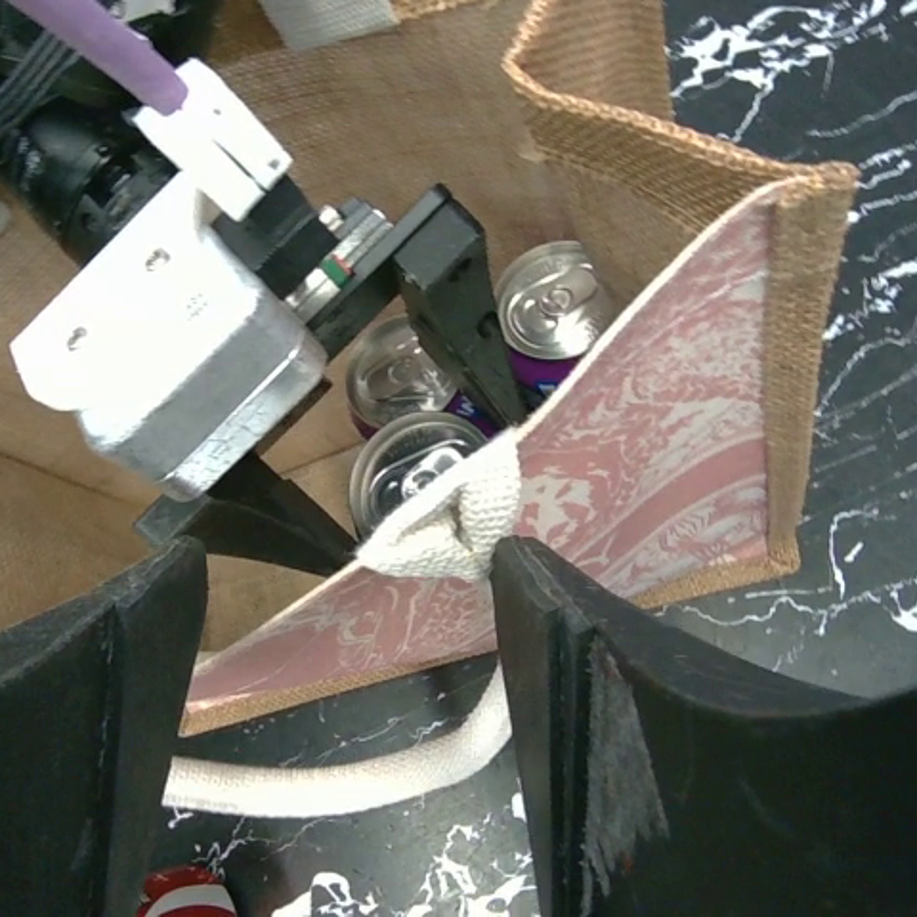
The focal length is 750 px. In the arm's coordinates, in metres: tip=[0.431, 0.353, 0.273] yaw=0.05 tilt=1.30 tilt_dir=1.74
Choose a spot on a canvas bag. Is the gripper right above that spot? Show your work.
Canvas bag: at (532, 106)
Going straight down, the gripper lands at: (553, 684)
Error right in the image ≈ 0.046 m, ignoring height (the point only appears left of the landing spot because of the viewpoint)
Error up in the image ≈ 0.095 m
Image right, in the arm's axes = (cos(yaw), sin(yaw)) = (cos(0.05), sin(0.05)) = (0.999, 0.050)
Image up, in the arm's axes = (-sin(yaw), cos(yaw)) = (-0.050, 0.999)
Move = error right × image right + error up × image up = 0.046 × (0.999, 0.050) + 0.095 × (-0.050, 0.999) = (0.041, 0.097) m
New position = tip + move = (0.431, 0.353) + (0.041, 0.097) = (0.472, 0.450) m
Length of the move = √(0.041² + 0.097²) = 0.105 m
Lined up (within 0.02 m)? 0.105 ≥ 0.02, so no
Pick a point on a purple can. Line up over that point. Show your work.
Purple can: at (553, 304)
Going straight down, the gripper lands at: (553, 684)
Error right in the image ≈ 0.032 m
Error up in the image ≈ 0.133 m
Image right, in the arm's axes = (cos(yaw), sin(yaw)) = (cos(0.05), sin(0.05)) = (0.999, 0.050)
Image up, in the arm's axes = (-sin(yaw), cos(yaw)) = (-0.050, 0.999)
Move = error right × image right + error up × image up = 0.032 × (0.999, 0.050) + 0.133 × (-0.050, 0.999) = (0.025, 0.134) m
New position = tip + move = (0.431, 0.353) + (0.025, 0.134) = (0.456, 0.487) m
Length of the move = √(0.025² + 0.134²) = 0.136 m
Already lined up (within 0.02 m)? 0.136 ≥ 0.02, so no
